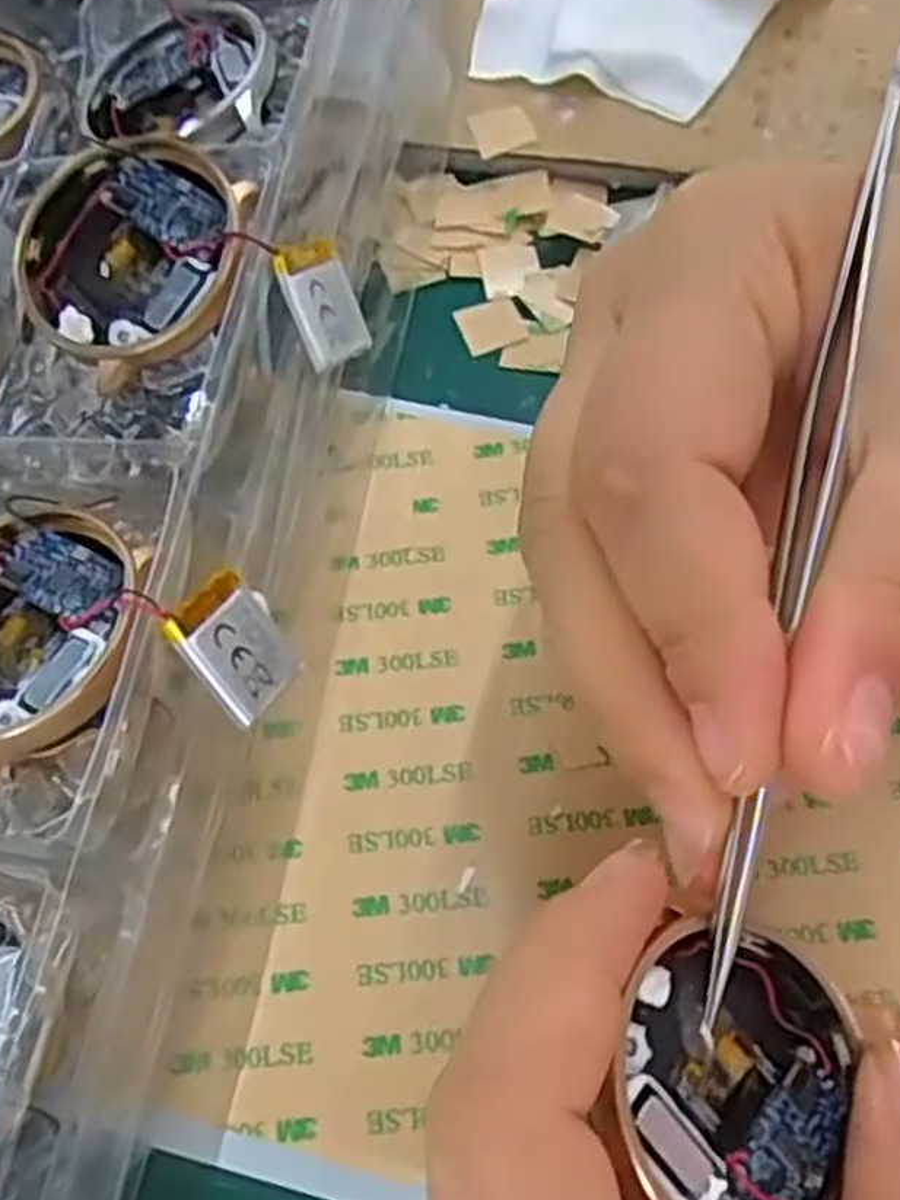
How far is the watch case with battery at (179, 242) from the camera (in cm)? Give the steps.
Edges: (14, 283), (355, 292)
Physical size ≈ 6.5 cm
Size in pixels = sqrt((355 - 14)^2 + (292 - 283)^2) = 341 px
Focal length ≈ 1060 px
Depth = focal length * physical size / size in pixels = 1060 * 6.5 / 341 = 20.2 cm
